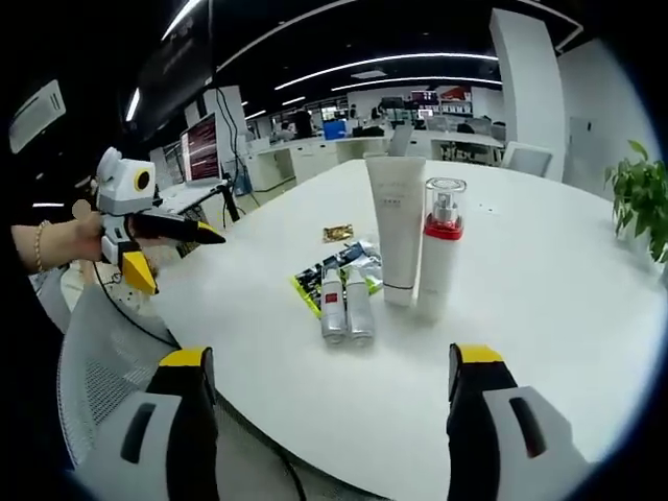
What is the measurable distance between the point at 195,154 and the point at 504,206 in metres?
1.047

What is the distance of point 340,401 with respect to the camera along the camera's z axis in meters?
0.188

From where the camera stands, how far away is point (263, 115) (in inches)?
199.05

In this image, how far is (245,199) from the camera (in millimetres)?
3656

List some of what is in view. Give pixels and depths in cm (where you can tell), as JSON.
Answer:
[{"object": "tall white tube", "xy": [397, 230], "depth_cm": 22.8}, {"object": "mesh chair", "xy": [104, 365]}, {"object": "gold packet", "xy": [337, 233], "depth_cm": 48.1}]

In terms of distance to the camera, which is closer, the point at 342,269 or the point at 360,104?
the point at 342,269

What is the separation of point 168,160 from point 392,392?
6.176 metres

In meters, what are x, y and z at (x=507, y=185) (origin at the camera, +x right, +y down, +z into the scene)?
(0.652, -0.245, 0.595)

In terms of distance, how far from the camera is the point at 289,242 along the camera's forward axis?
487mm

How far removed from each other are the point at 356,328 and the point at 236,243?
1.380ft

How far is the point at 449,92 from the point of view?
168.64 inches

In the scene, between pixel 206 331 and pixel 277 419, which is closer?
pixel 277 419

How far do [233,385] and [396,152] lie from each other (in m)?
2.222

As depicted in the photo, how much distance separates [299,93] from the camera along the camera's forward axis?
4.844 m

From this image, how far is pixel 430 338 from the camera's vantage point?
23.0cm

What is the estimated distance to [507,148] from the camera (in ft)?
2.424

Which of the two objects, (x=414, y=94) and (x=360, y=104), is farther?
(x=360, y=104)

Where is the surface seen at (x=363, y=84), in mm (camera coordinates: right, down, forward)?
(893, -4633, 4766)
